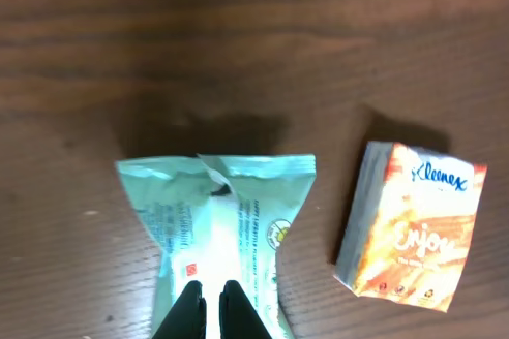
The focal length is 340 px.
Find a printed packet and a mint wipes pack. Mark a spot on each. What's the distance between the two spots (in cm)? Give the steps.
Printed packet: pixel (419, 187), depth ≈ 14.9 cm
Mint wipes pack: pixel (216, 204), depth ≈ 13.6 cm
Difference in the image plane ≈ 9.1 cm
Depth difference = 14.9 − 13.6 = 1.3 cm
Straight-line distance = √(difference in the image plane² + depth difference²) = √(9.1² + 1.3²) = 9.2 cm
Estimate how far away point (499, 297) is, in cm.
19.3
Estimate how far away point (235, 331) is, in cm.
6.5
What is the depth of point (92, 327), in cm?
17.5
